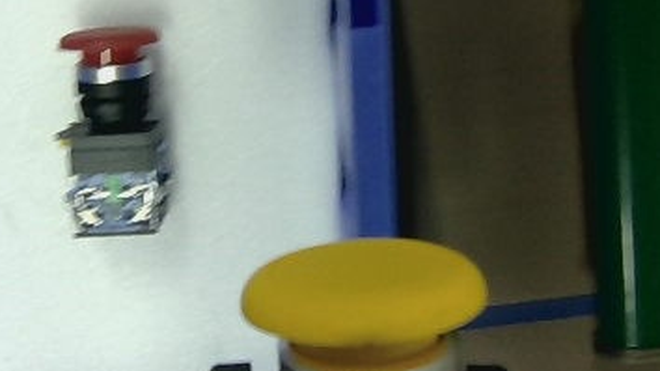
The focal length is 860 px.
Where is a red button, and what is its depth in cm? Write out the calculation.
Position in the image: (109, 45)
Endpoints: (77, 50), (155, 42)
Apparent size = √((155 − 77)² + (50 − 42)²) = 78 px
True size ≈ 2.9 cm
Depth = focal length × true size / apparent size = 860 × 2.9 / 78 = 32.0 cm
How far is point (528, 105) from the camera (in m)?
0.384
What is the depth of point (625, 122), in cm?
31.6
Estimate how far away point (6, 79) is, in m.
0.355
